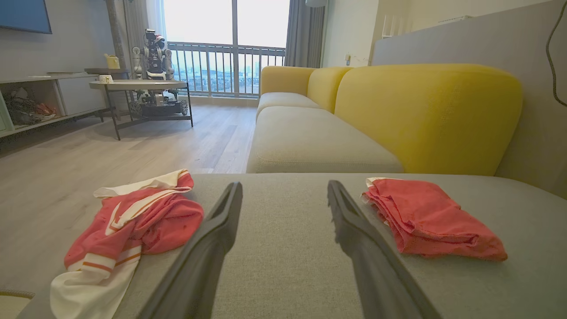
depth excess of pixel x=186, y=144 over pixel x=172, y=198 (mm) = 1510
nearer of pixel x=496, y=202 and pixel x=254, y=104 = pixel x=496, y=202
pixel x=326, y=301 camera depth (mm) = 244
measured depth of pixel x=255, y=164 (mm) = 758
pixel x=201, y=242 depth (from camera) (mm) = 70
